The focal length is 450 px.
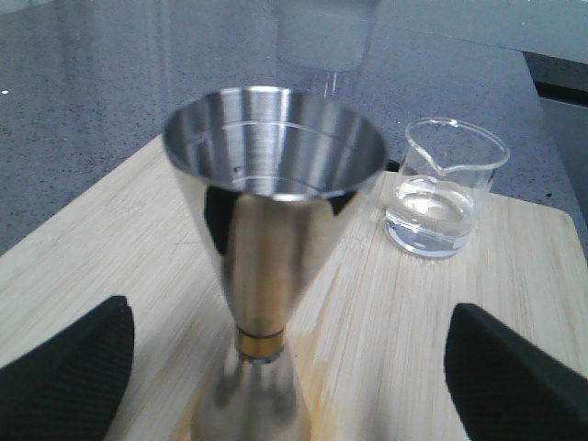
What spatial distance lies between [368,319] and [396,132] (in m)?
0.235

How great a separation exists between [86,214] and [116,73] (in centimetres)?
24.6

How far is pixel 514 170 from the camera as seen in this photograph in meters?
0.371

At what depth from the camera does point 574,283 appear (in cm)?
23.9

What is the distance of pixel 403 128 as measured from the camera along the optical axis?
1.357ft

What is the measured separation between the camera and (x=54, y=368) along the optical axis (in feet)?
0.258

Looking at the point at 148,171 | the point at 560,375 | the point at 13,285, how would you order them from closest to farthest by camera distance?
the point at 560,375, the point at 13,285, the point at 148,171

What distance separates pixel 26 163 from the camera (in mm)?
303

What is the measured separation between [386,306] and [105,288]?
0.128m

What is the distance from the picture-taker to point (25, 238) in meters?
0.222

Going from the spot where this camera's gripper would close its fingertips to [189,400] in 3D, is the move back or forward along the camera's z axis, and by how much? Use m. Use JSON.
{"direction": "forward", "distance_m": 0.049}

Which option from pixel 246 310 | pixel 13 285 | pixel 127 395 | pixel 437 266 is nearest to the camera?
pixel 246 310

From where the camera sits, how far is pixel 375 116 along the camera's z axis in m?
0.427

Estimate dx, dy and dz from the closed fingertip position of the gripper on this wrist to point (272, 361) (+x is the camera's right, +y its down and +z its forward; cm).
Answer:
(-0.6, 1.2, 1.4)

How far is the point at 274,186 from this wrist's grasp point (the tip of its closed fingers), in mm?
38

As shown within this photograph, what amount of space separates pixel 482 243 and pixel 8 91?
15.19 inches

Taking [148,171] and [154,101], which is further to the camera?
[154,101]

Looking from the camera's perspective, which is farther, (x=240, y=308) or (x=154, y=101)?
(x=154, y=101)

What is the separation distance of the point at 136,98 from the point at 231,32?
23.4 cm

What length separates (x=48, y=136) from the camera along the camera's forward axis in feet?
1.093

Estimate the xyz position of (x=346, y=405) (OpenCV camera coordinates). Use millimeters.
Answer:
(20, 76, 171)

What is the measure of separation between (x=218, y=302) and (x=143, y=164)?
123mm

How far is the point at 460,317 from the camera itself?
108 millimetres

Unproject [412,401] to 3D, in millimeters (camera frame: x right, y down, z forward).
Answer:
(45, 76, 175)

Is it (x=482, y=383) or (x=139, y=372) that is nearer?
(x=482, y=383)

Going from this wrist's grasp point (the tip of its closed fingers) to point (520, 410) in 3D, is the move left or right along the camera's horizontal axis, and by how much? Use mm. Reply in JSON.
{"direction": "right", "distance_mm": 42}

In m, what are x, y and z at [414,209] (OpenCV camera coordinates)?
(0.064, 0.004, 0.242)
